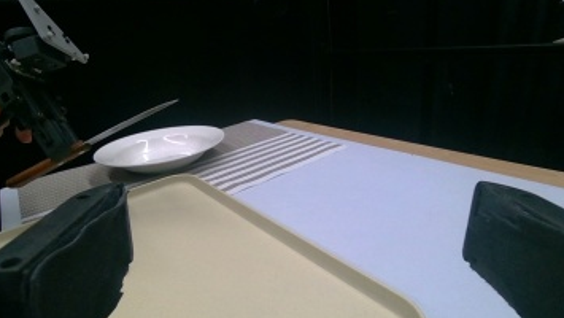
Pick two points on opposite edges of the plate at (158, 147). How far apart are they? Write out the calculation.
Real span ≈ 20.1 cm
Opposite edges: (96, 163), (223, 137)
Span in the image = √((223 − 96)² + (163 − 137)²) = 130 px
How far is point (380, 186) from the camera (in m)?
0.42
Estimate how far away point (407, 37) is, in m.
1.60
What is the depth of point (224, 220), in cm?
37.6
